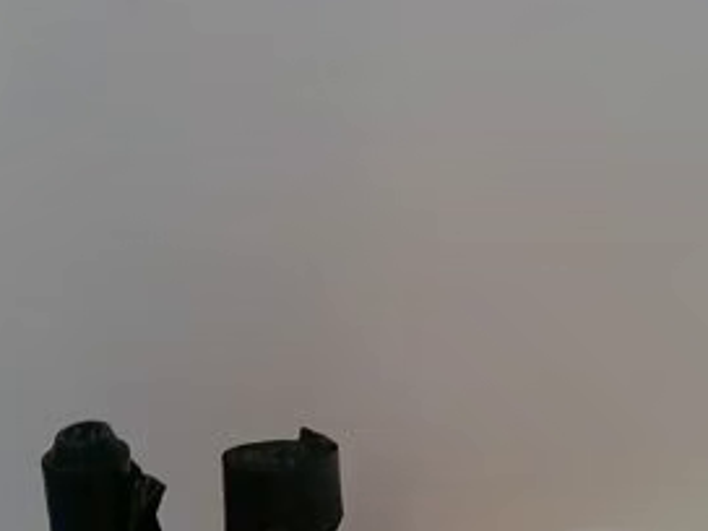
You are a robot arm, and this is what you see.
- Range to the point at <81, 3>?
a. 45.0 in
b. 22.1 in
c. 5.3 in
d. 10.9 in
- b. 22.1 in
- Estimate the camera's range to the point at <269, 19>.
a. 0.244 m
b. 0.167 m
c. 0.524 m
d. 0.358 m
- c. 0.524 m
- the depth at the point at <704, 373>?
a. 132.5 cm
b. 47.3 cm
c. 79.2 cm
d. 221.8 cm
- b. 47.3 cm
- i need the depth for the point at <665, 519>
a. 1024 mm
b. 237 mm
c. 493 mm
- c. 493 mm
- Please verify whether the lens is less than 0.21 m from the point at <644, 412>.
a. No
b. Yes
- a. No
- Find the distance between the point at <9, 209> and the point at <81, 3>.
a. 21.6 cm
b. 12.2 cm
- b. 12.2 cm
